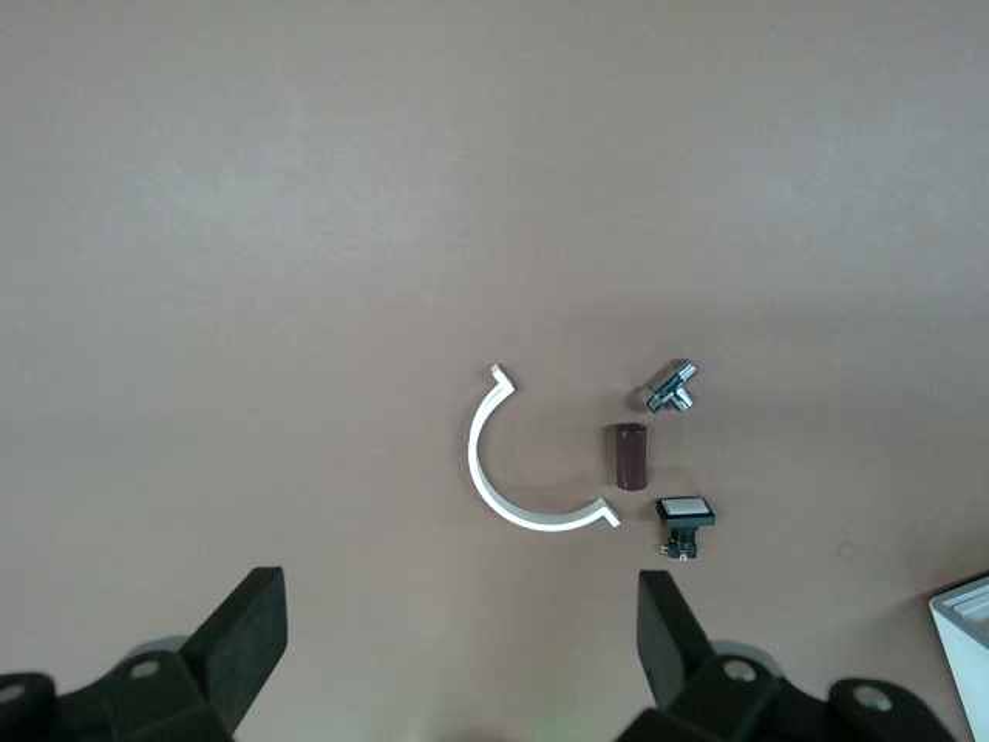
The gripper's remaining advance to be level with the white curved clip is 42.7cm.
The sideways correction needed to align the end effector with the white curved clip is 5.2cm to the right.
